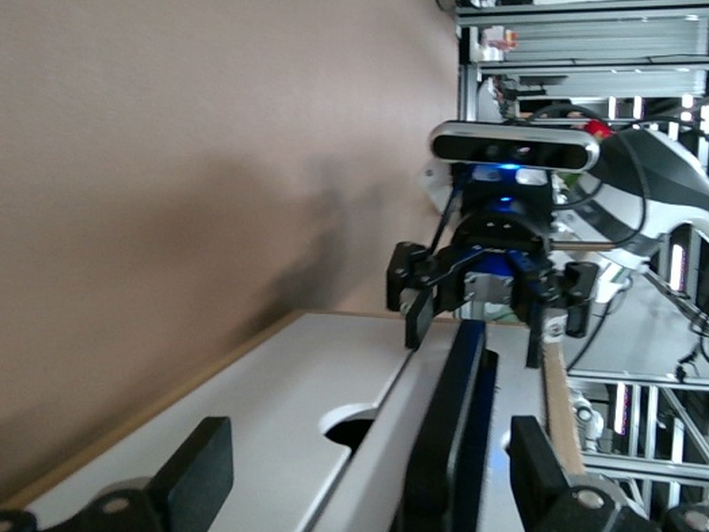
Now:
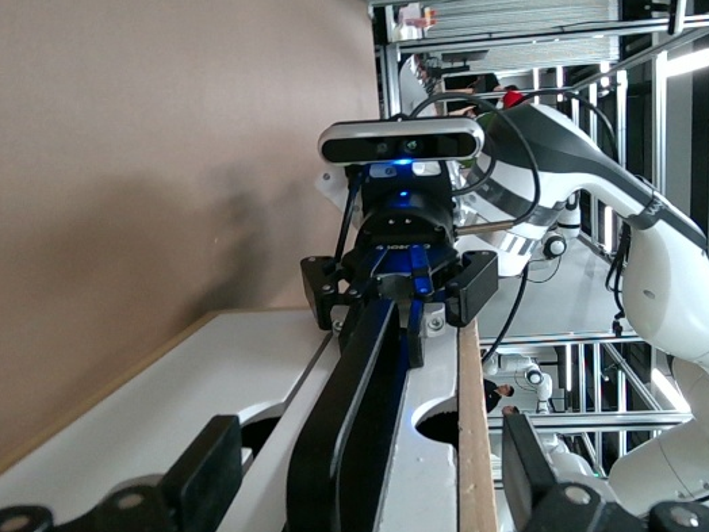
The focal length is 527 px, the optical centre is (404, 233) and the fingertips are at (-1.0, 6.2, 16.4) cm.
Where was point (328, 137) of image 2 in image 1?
[440, 132]
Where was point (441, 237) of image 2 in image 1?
[538, 247]
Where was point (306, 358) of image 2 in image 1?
[393, 364]
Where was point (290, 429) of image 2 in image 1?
[385, 433]
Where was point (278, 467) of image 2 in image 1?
[376, 470]
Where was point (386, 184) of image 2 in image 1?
[487, 188]
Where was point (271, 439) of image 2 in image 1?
[367, 440]
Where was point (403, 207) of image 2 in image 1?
[504, 212]
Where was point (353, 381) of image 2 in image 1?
[460, 383]
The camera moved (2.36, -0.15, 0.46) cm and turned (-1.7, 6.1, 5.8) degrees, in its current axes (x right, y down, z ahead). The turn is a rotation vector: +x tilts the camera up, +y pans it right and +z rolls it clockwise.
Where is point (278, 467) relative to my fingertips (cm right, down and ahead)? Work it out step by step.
Same point in image 1: (376, 470)
Lens distortion: small
With the camera's turn undone = (376, 470) rotated by (1.7, -6.1, -5.8) degrees = (343, 458)
Parallax in x = 343 - 278 = 65 px
Pixels from centre = 343 - 404 = -61 px
Depth = (focal length * move right - pixels from centre * move ahead) / parallax = (527 * 2.36 - (-61) * 0.46) / 65 = (1243.72 - (-28.06)) / 65 = 1271.78 / 65 = 19.6 cm
Right of the camera = (x - centre x) * depth / focal length = (278 - 404) * 19.6 / 527 = -4.7 cm
Down from the camera = (y - centre y) * depth / focal length = (467 - 233) * 19.6 / 527 = 8.7 cm
Offset = (right, down, depth) - fingertips = (-4.7, 8.7, 19.6) - (-1.0, 6.2, 16.4) = (-3.7, 2.5, 3.2) cm
Is that point where the fingertips would close? no
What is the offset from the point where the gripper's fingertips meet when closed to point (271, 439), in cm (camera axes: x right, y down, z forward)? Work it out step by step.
Same point in image 1: (367, 440)
Lens distortion: small
With the camera's turn undone = (367, 440) rotated by (1.7, -6.1, -5.8) degrees = (331, 430)
Parallax in x = 331 - 271 = 60 px
Pixels from centre = 331 - 404 = -73 px
Depth = (focal length * move right - pixels from centre * move ahead) / parallax = (527 * 2.36 - (-73) * 0.46) / 60 = (1243.72 - (-33.58)) / 60 = 1277.3 / 60 = 21.3 cm
Right of the camera = (x - centre x) * depth / focal length = (271 - 404) * 21.3 / 527 = -5.4 cm
Down from the camera = (y - centre y) * depth / focal length = (439 - 233) * 21.3 / 527 = 8.3 cm
Offset = (right, down, depth) - fingertips = (-5.4, 8.3, 21.3) - (-1.0, 6.2, 16.4) = (-4.4, 2.1, 4.9) cm
Is that point where the fingertips would close? no
